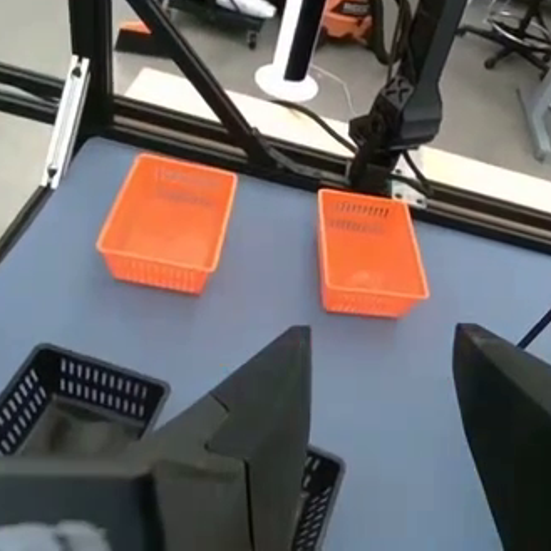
Q1. For pointing straight at the black basket at pixel 76,407, is the needed shift up or down in the camera frame?
Options: up | down
A1. down

Q2. how far do I still have to push forward to be even with the black basket at pixel 76,407
Options: 11.3 inches | 24.5 inches | 53.1 inches
A2. 11.3 inches

Q3. Measure the sideways offset of the black basket at pixel 76,407 from the jaws.
Options: 9.0 inches right | 9.0 inches left
A3. 9.0 inches left

